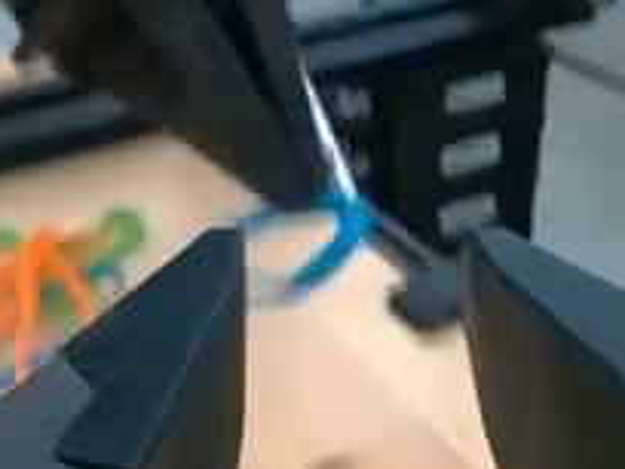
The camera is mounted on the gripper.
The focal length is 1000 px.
the surface at (369,160) distance to camera: 24 inches
lens-to-surface at (556,139) distance: 89 inches
the surface at (243,157) or the surface at (384,41) nearer camera: the surface at (243,157)
the surface at (528,7) z-depth: 25 inches
farther item, the surface at (378,16) vs the surface at (7,452): the surface at (378,16)
